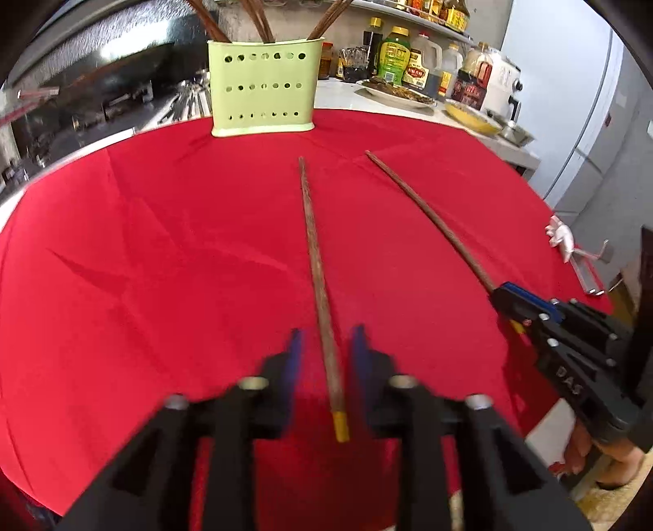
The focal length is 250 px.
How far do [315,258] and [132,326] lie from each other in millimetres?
133

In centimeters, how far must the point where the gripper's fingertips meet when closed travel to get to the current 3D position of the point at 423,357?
6.2

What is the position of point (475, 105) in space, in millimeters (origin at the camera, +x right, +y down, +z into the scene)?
(489, -556, 572)

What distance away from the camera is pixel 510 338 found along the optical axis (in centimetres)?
15.2

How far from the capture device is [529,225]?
25.6 cm

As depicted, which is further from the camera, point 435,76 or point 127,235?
point 435,76

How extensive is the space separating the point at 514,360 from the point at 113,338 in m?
0.28

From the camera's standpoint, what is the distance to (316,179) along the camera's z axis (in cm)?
22.9

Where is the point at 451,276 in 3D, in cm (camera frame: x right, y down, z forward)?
(9.7, 0.1, 17.9)

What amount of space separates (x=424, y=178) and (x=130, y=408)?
0.34 m

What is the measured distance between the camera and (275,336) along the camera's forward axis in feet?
0.45

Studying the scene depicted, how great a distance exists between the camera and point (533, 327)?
0.12 meters

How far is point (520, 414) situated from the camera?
116 mm

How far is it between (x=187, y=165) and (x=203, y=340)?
0.20 m

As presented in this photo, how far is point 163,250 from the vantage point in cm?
15.9

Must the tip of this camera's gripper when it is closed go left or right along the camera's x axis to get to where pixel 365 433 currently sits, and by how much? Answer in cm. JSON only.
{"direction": "right", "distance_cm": 2.0}

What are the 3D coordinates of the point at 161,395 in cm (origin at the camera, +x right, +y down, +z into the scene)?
(-9.0, 6.5, 10.4)

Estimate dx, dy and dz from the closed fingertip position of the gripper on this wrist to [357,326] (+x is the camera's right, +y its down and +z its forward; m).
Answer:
(0.018, -0.005, 0.014)

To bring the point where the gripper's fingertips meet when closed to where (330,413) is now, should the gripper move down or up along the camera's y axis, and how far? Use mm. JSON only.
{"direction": "down", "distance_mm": 36}

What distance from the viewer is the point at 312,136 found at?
290 millimetres

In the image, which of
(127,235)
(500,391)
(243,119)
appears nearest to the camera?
(500,391)

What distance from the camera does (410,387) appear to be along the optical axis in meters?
0.07

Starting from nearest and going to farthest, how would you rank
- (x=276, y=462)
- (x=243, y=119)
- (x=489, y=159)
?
(x=276, y=462) → (x=243, y=119) → (x=489, y=159)

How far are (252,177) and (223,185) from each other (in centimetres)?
2.9

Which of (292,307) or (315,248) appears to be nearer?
(292,307)

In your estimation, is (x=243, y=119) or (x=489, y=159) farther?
(x=489, y=159)

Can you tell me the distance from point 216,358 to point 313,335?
5.6cm
